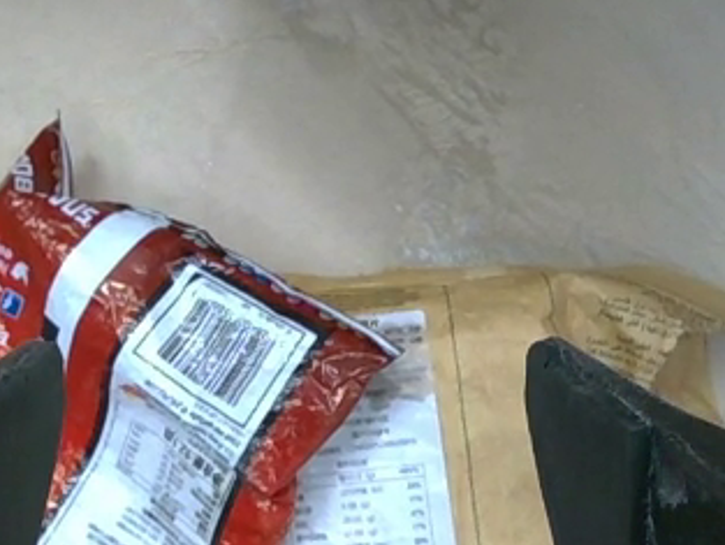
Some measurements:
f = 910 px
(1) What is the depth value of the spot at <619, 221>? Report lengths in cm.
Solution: about 37.5 centimetres
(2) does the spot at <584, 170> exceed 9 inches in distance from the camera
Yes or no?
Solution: yes
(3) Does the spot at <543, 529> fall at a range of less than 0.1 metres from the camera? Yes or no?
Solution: no
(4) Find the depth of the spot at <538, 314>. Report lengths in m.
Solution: about 0.316 metres
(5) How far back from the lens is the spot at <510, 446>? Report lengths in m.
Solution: about 0.302 metres
